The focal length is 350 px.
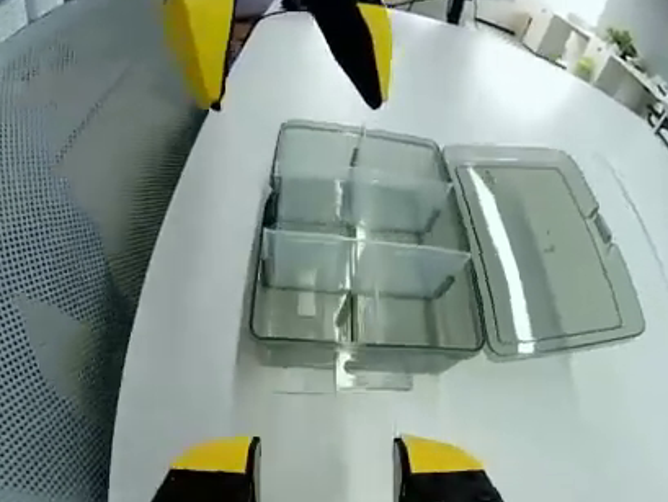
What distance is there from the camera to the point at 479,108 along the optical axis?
40.3 cm

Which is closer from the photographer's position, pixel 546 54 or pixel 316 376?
pixel 316 376

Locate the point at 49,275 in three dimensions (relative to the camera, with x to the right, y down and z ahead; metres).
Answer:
(-0.168, 0.010, 0.153)

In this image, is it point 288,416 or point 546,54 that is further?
point 546,54

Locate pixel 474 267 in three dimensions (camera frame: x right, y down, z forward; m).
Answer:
(0.080, 0.008, 0.185)

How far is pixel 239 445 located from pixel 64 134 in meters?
0.23

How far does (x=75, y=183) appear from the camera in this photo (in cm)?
18.6

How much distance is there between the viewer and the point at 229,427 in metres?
0.16

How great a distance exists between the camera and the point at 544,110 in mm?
470

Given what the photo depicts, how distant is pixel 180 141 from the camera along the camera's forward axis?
300 mm

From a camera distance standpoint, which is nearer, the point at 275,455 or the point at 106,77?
the point at 275,455

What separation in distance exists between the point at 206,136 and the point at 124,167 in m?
0.08

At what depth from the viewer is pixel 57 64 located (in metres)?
0.16

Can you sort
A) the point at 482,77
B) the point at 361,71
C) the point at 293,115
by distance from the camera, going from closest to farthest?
the point at 361,71, the point at 293,115, the point at 482,77

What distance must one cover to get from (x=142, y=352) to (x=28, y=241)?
0.10 m

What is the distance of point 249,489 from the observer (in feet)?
0.23

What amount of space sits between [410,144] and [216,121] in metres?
0.18

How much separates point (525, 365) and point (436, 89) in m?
0.36

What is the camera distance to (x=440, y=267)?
0.19 m

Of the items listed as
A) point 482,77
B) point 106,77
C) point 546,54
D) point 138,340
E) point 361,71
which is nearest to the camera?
point 361,71

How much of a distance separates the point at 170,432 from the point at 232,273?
10.5 centimetres

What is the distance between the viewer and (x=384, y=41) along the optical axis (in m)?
0.13

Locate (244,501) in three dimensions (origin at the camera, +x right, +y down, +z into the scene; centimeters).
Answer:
(-2.1, 5.9, 6.4)
